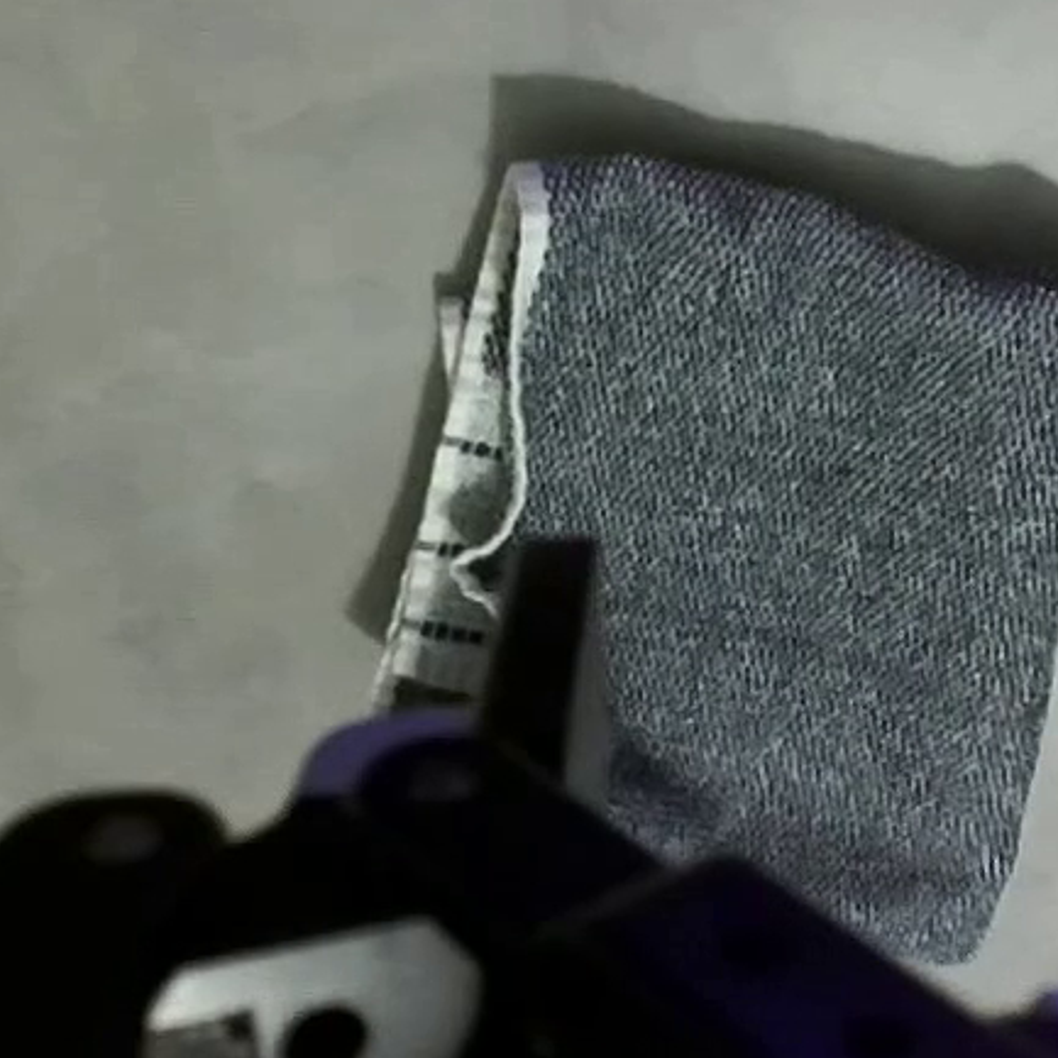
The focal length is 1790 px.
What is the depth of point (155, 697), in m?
0.61
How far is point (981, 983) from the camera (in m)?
0.68
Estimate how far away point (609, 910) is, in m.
0.10
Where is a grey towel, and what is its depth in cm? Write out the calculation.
Pixel: (768, 401)
Endpoints: (438, 476), (1056, 622)
Size in the image = √((1056 − 438)² + (622 − 476)²) = 635 px
True size ≈ 19.8 cm
Distance from the camera = focal length × true size ÷ size in the image = 1790 × 19.8 ÷ 635 = 55.8 cm
